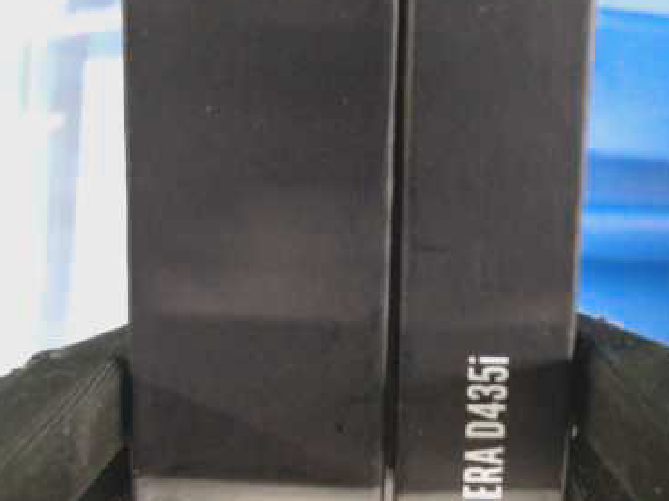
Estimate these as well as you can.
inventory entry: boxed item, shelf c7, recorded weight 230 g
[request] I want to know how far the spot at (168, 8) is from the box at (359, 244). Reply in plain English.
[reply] Roughly 3.2 cm in a straight line.
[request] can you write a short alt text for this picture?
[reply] a close-up of a dark box with white lettering between two black gripper fingers, against a blurry blue and white background.
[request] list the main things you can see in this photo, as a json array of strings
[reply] ["dark box with white lettering", "left gripper finger", "right gripper finger", "blurry blue and white background"]
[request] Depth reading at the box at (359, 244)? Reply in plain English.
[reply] About 12.8 cm.
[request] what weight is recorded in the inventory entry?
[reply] the recorded weight is 230 g.
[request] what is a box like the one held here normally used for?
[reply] it's normally used for packaging and protecting a product while it's stored or shipped.
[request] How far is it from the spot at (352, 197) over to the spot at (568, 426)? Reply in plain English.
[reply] Estimated: 3.7 cm.
